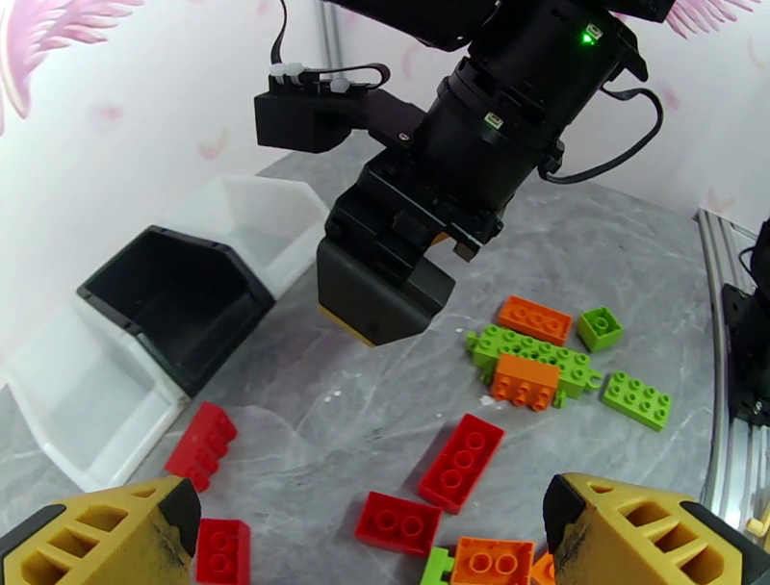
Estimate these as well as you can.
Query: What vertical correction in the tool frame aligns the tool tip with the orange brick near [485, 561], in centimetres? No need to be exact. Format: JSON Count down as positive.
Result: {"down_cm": 14}
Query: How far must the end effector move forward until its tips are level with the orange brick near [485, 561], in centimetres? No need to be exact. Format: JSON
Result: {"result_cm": 5}
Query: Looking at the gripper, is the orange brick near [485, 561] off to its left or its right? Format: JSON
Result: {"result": "right"}
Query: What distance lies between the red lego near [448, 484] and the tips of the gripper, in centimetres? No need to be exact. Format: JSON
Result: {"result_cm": 17}
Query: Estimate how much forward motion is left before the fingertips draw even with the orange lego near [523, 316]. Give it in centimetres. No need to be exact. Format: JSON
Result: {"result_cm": 24}
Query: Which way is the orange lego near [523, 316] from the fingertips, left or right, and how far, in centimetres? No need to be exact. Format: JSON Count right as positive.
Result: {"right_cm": 13}
